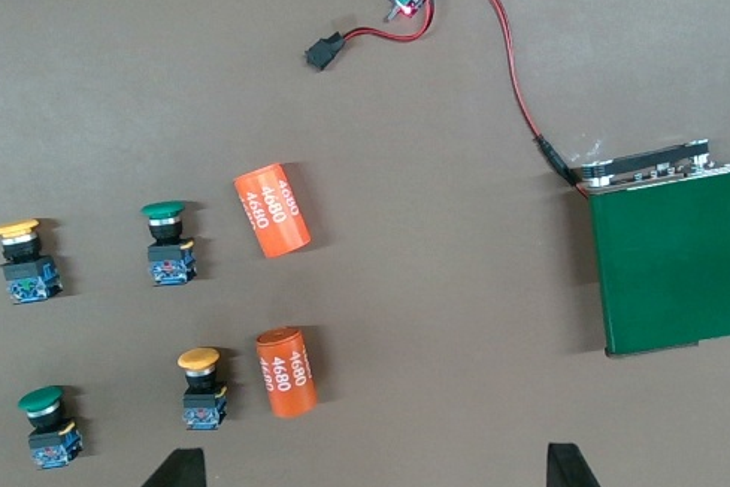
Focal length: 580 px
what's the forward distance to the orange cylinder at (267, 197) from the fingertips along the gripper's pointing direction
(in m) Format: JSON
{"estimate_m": 0.372}
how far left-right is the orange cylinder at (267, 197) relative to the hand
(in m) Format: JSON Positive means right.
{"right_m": -0.126}
